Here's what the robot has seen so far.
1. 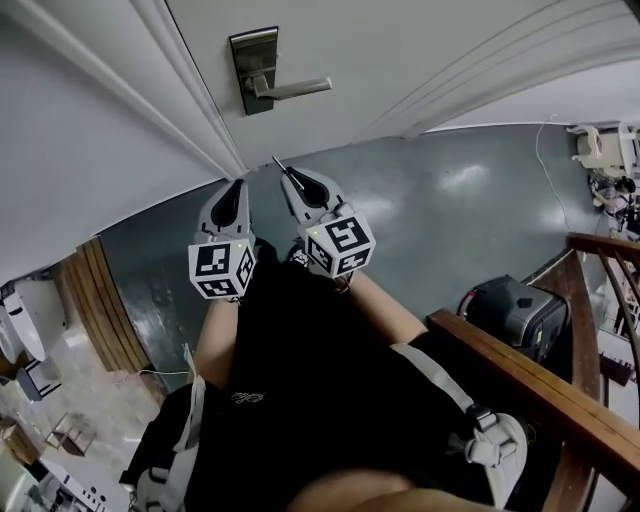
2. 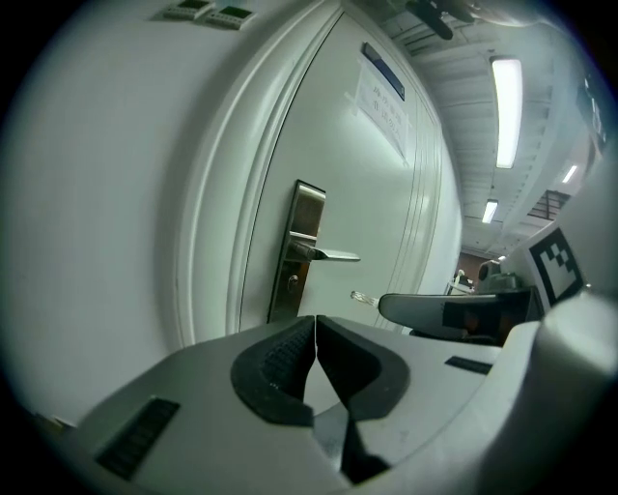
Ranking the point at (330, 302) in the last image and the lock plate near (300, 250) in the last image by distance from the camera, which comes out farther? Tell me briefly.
Looks like the point at (330, 302) in the last image.
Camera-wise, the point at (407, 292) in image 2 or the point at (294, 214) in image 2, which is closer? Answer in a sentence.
The closer one is the point at (294, 214) in image 2.
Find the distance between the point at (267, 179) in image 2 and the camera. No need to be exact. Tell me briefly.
Maybe 24 cm.
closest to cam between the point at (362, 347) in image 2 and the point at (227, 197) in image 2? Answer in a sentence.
It's the point at (362, 347) in image 2.
